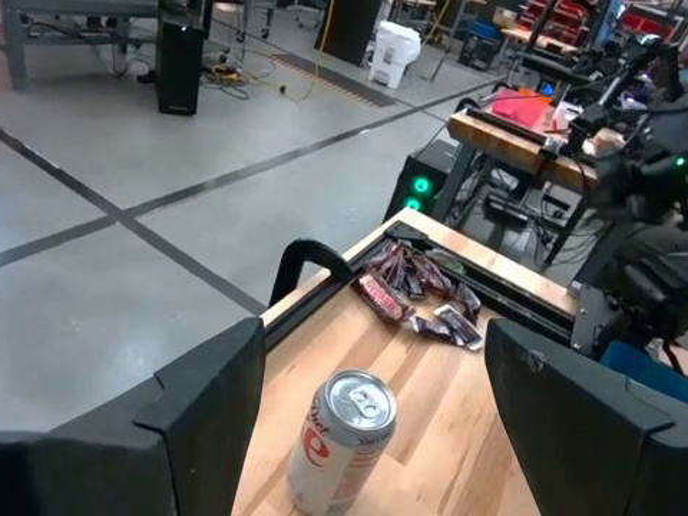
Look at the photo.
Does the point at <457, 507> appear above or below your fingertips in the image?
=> below
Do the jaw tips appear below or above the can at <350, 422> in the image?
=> above
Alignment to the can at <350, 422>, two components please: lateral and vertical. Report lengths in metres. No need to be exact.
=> left 0.00, down 0.16
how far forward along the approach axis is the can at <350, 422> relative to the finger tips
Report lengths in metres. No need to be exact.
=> 0.17
